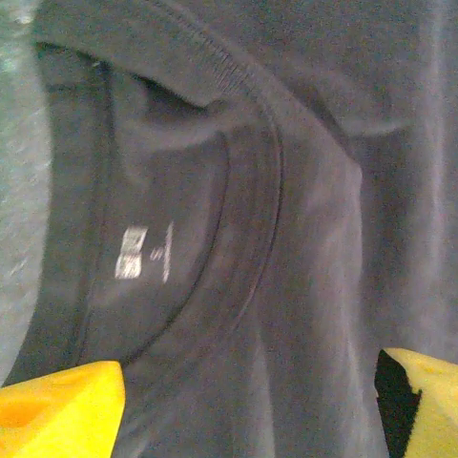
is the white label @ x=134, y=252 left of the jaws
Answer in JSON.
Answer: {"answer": true}
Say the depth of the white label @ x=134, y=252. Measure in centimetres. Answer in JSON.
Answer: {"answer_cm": 16.8}
